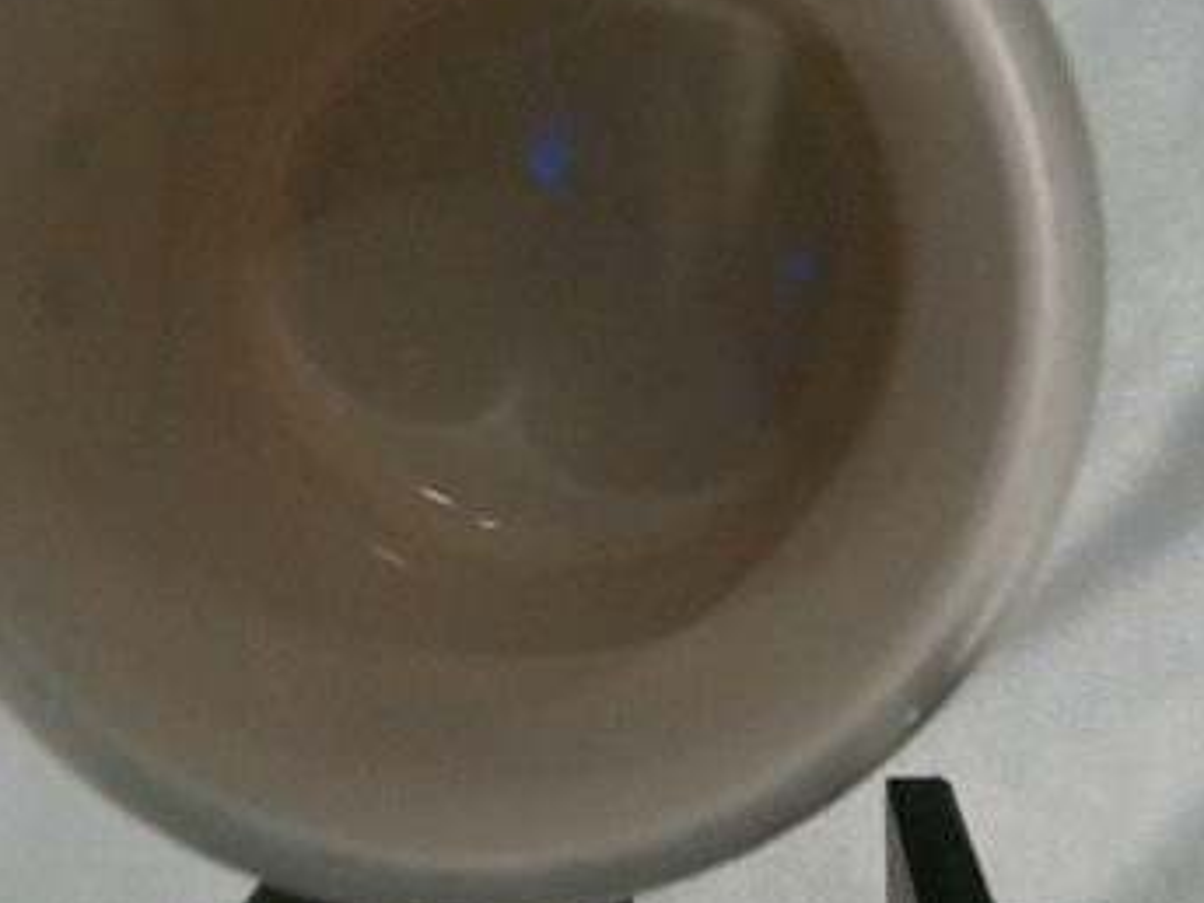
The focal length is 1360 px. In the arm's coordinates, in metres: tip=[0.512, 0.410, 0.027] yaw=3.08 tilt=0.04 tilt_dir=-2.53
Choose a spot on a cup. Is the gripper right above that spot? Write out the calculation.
Cup: at (463, 197)
Going straight down, the gripper lands at: (636, 834)
Offset right in the image ≈ -0.022 m
Offset up in the image ≈ 0.077 m
Image right, in the arm's axes = (cos(yaw), sin(yaw)) = (cos(3.08), sin(3.08)) = (-0.998, 0.062)
Image up, in the arm's axes = (-sin(yaw), cos(yaw)) = (-0.062, -0.998)
Move = offset right * image right + offset up * image up = -0.022 * (-0.998, 0.062) + 0.077 * (-0.062, -0.998) = (0.017, -0.078) m
New position = tip + move = (0.512, 0.410) + (0.017, -0.078) = (0.529, 0.332) m
Length of the move = sqrt(0.017^2 + (-0.078)^2) = 0.080 m
Lined up (within 0.02 m)? 0.080 >= 0.02, so no
